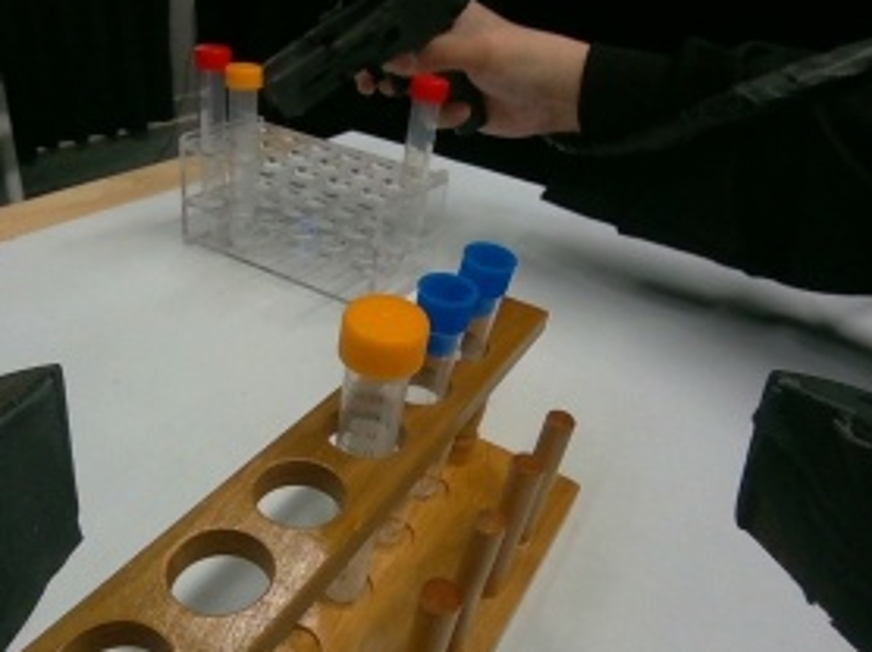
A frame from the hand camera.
Q1. How wide is the chunky orange screw cap at (384,324) where the fingers would close on it? Reply in plain English.
A1. From the image, the width of the chunky orange screw cap at (384,324) is estimated at 0.020 m.

